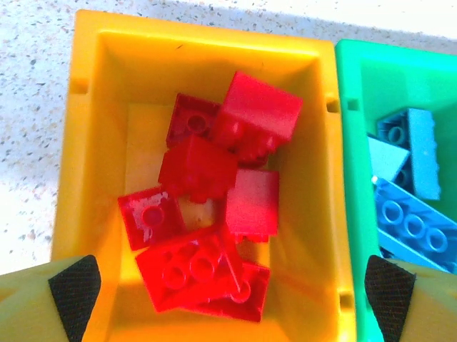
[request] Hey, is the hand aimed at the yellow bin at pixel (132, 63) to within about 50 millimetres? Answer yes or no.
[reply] no
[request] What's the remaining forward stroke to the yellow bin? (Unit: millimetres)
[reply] around 80 millimetres
